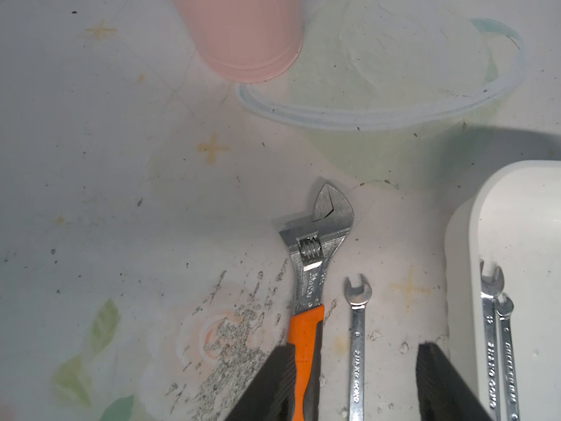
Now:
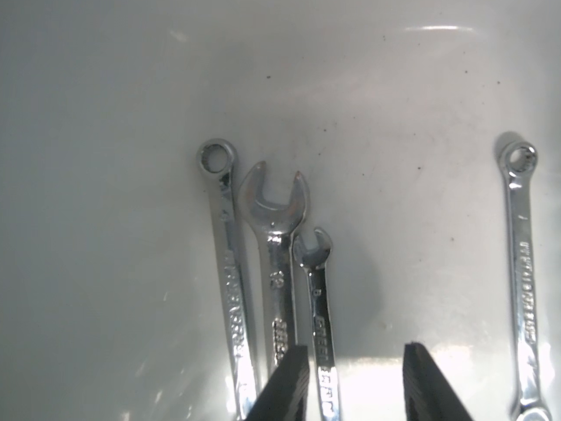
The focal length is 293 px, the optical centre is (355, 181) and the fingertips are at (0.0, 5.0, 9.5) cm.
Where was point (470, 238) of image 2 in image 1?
out of view
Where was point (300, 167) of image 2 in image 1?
[496, 262]
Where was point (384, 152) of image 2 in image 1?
[533, 261]
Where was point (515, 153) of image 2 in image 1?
out of view
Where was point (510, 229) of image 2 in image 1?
out of view
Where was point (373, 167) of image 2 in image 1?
[528, 268]
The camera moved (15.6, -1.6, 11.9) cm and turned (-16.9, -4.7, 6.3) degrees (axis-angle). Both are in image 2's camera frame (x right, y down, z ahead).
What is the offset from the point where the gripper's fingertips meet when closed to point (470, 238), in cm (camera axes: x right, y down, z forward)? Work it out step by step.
Match in image 1: out of view, so can't triangulate
Estimated depth ~ 11.4 cm
Right of the camera = (x - centre x) * depth / focal length = (470 - 355) * 11.4 / 293 = 4.5 cm
Down from the camera = (y - centre y) * depth / focal length = (238 - 181) * 11.4 / 293 = 2.2 cm
Offset = (right, down, depth) - fingertips = (4.5, 2.2, 11.4) - (0.0, 5.0, 9.5) = (4.5, -2.8, 1.9) cm
Between the fingers? no
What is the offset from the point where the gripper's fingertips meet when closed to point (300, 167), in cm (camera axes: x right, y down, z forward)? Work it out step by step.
Match in image 1: (496, 262)
Lens distortion: small
Without the rotation = (496, 262) rotated by (16.9, 4.7, -6.3) degrees = (526, 158)
Shift in x = 526 - 300 = 226 px
Pixels from centre = 526 - 355 = 171 px
Depth = (focal length * move right - pixels from centre * move ahead) / shift = (293 * 15.6 - 171 * 11.9) / 226 = (4570.8 - 2034.9) / 226 = 2535.9 / 226 = 11.2 cm
Right of the camera = (x - centre x) * depth / focal length = (300 - 355) * 11.2 / 293 = -2.1 cm
Down from the camera = (y - centre y) * depth / focal length = (167 - 181) * 11.2 / 293 = -0.5 cm
Offset = (right, down, depth) - fingertips = (-2.1, -0.5, 11.2) - (0.0, 5.0, 9.5) = (-2.1, -5.5, 1.7) cm
Between the fingers? no
